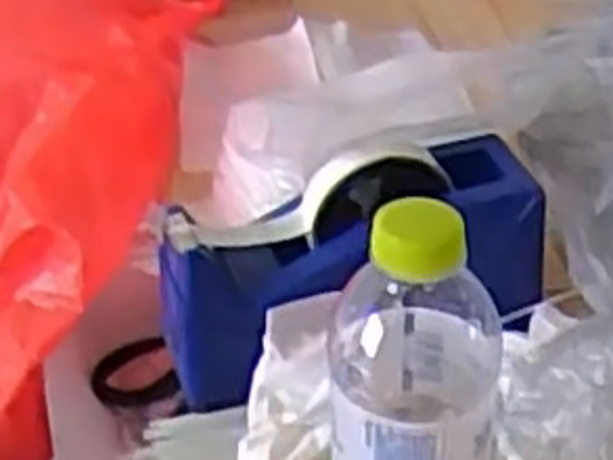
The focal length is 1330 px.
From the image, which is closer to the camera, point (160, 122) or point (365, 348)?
point (365, 348)

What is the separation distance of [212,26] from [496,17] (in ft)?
0.789

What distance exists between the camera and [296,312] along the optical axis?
0.674 metres

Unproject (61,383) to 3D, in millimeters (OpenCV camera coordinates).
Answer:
(-155, 98, 856)

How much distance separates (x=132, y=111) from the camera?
2.887 ft

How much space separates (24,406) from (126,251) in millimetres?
109

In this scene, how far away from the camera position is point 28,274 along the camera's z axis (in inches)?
31.29

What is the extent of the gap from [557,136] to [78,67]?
0.996 ft

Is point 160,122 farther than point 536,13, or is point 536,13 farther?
point 536,13

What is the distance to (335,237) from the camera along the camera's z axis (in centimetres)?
66.9

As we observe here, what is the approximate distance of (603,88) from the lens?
2.647ft

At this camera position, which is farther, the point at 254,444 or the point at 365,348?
the point at 254,444

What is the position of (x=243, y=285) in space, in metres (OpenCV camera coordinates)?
(-0.032, 0.029, 0.690)

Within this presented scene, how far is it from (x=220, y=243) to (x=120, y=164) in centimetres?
20.3

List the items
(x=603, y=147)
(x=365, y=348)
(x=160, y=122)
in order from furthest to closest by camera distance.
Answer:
1. (x=160, y=122)
2. (x=603, y=147)
3. (x=365, y=348)

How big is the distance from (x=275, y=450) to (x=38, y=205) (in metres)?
0.226

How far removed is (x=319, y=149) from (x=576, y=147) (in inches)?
7.34

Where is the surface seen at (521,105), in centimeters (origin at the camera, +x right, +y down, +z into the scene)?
(12.5, -7.2, 76.5)

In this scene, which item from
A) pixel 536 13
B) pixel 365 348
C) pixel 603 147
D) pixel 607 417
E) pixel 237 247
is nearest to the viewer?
pixel 365 348

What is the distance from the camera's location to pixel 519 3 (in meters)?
1.079

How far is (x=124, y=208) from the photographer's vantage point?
0.864 metres

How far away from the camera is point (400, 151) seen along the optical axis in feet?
2.243

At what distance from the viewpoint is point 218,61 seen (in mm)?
964
